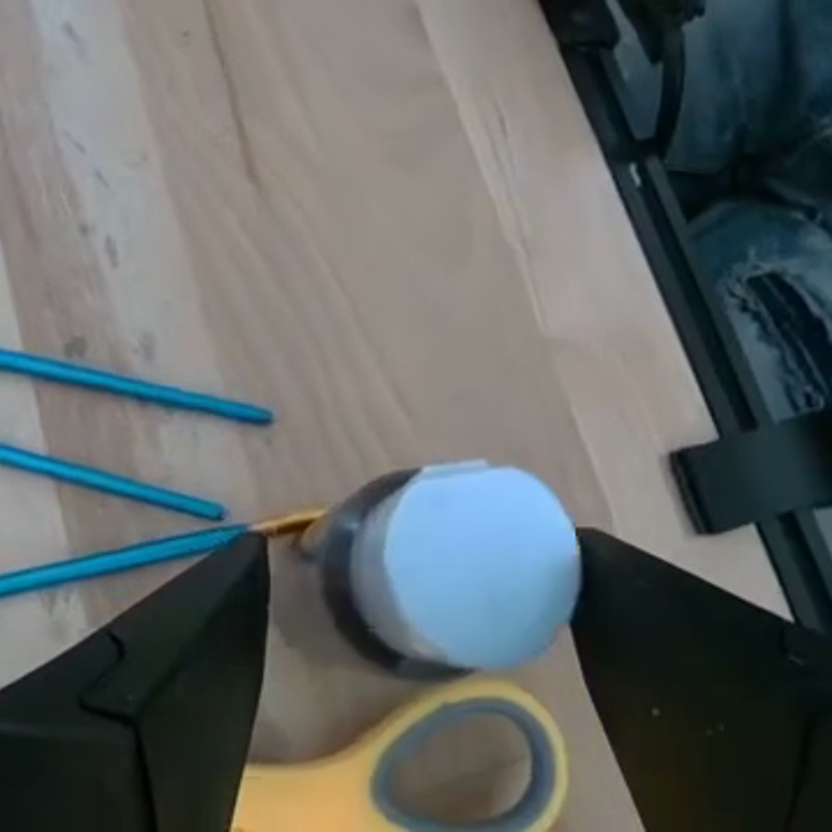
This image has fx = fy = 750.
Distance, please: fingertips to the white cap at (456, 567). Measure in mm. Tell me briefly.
That's about 15 mm.

